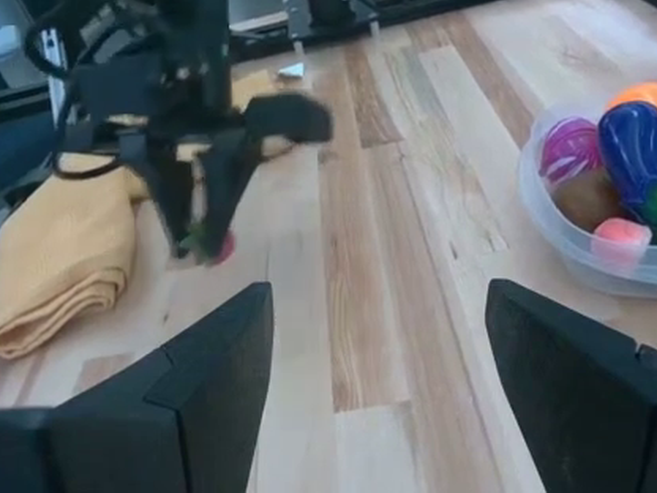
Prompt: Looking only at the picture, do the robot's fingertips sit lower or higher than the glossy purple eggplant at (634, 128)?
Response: In the picture, the robot's fingertips appear lower than the glossy purple eggplant at (634, 128).

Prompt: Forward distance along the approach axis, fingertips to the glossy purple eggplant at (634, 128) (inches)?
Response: Roughly 7.2 inches ahead of the tips.

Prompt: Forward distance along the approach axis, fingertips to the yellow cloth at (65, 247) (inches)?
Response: Roughly 12.1 inches ahead of the tips.

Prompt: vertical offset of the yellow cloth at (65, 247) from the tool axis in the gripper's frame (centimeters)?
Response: Shift 12.8 centimeters down.

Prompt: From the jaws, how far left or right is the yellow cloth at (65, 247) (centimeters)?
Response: Just about 24.1 centimeters left.

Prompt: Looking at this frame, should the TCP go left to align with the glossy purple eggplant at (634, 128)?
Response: No.

